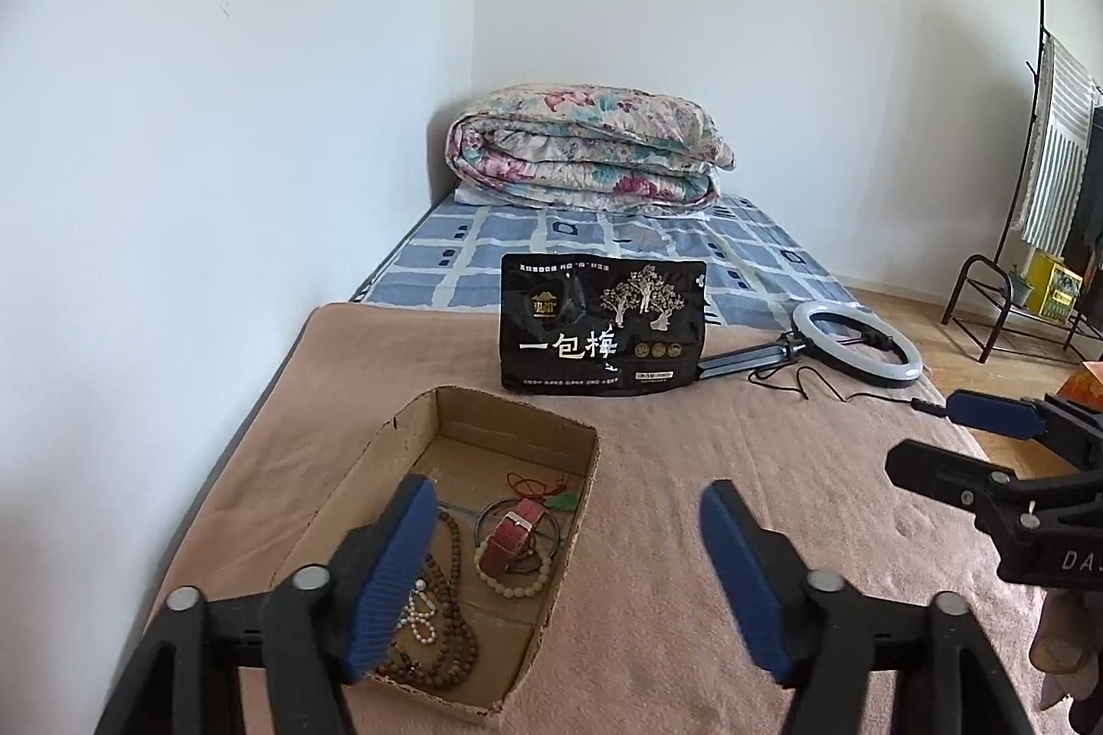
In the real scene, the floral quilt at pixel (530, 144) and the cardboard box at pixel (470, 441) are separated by 35.2 in, point to point.
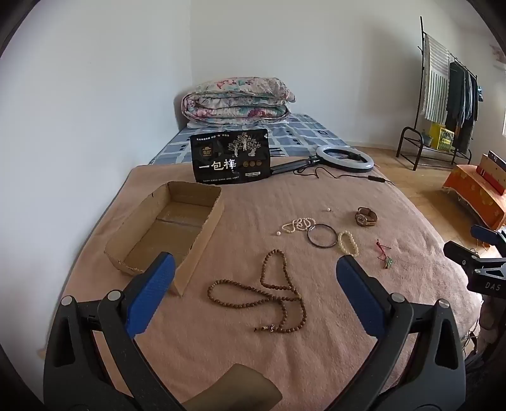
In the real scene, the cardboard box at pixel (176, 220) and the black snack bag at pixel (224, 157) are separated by 9.3 in, point to point.
